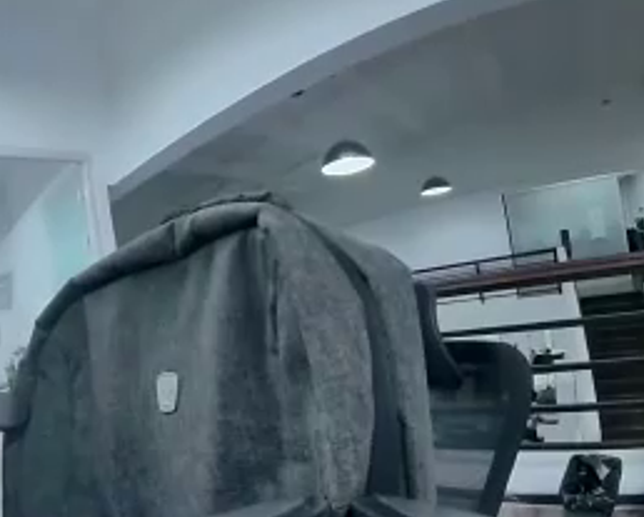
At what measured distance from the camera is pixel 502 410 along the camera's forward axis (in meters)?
0.48

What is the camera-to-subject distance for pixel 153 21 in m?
2.48

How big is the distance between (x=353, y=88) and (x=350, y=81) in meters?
0.19

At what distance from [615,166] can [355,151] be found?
4336 millimetres

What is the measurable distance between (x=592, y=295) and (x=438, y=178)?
3469 mm

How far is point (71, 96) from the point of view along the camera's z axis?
2.60m

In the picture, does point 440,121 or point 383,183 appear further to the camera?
point 383,183

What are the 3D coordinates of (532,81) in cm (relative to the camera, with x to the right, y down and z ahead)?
(259.9, -231.4, 425.5)

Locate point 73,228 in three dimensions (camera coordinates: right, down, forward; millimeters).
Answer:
(-1943, -284, 2709)

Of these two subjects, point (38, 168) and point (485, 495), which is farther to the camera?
point (38, 168)

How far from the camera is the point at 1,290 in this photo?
220.9cm

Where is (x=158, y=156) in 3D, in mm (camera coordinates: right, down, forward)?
(-1116, -721, 2502)

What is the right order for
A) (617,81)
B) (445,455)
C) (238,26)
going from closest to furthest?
(445,455)
(238,26)
(617,81)

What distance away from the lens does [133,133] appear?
8.629 ft

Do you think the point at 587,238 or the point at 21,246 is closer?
the point at 21,246

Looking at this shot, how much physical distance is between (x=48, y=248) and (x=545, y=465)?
346.0 centimetres

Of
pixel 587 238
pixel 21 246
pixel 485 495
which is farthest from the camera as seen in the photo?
pixel 587 238

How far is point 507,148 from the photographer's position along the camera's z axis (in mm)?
5569

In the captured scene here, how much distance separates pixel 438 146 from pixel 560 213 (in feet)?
7.82

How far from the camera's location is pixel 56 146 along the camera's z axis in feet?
8.15

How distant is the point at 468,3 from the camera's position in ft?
4.63

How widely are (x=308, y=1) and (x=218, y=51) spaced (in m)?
0.65

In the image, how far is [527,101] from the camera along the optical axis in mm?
4738
